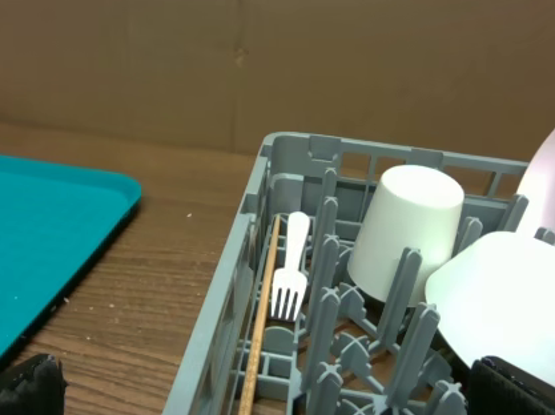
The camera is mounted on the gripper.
Relative to where the hand is now, is the fork at pixel (x=292, y=282) left or right? Answer: Right, that's it.
How far from the tips of my gripper is the thin wooden stick at pixel (x=258, y=334)? Answer: It's 203 millimeters.
if the hand moves 500 millimeters straight ahead, does it still fall short of the fork at pixel (x=292, y=282)
(yes/no) Answer: No
